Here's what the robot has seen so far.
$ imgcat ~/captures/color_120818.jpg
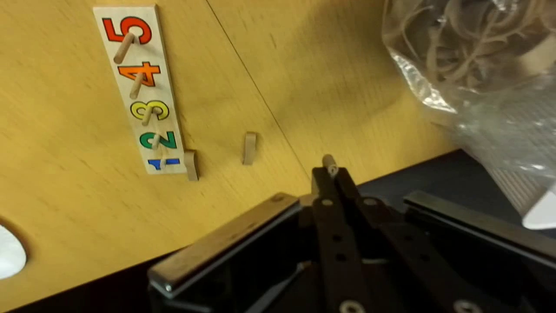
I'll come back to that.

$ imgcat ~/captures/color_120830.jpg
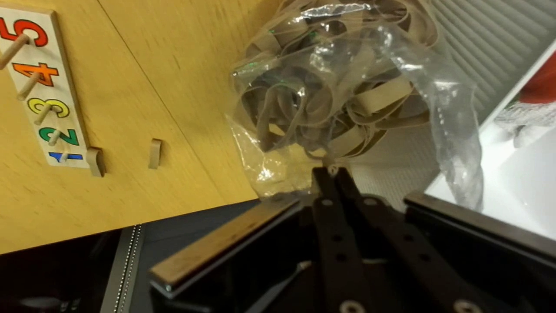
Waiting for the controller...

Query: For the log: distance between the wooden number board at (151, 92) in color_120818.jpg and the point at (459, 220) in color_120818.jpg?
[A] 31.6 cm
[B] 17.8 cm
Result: A
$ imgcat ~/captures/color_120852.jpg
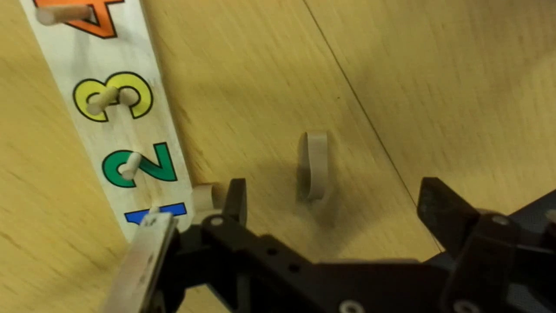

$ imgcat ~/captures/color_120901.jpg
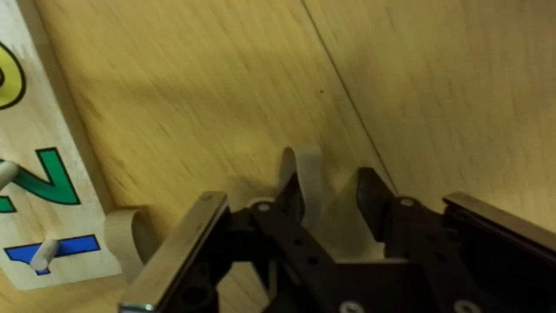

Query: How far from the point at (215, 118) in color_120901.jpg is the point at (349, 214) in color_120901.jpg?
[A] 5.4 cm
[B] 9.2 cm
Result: B
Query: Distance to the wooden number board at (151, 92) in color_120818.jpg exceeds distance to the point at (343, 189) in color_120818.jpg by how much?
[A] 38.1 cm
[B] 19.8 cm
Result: B
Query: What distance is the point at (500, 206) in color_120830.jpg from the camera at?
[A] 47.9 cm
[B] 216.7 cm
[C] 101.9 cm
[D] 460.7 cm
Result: A
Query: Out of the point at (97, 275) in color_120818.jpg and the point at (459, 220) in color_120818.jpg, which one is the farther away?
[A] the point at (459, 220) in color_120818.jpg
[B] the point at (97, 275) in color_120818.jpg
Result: B
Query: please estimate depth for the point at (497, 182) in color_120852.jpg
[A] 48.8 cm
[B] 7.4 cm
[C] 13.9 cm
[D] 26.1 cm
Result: D
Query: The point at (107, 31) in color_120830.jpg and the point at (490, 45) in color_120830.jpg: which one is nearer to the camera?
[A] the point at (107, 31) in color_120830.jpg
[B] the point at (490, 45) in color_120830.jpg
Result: B
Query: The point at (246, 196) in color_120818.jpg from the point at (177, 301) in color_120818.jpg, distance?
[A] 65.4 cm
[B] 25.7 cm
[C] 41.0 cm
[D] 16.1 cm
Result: C
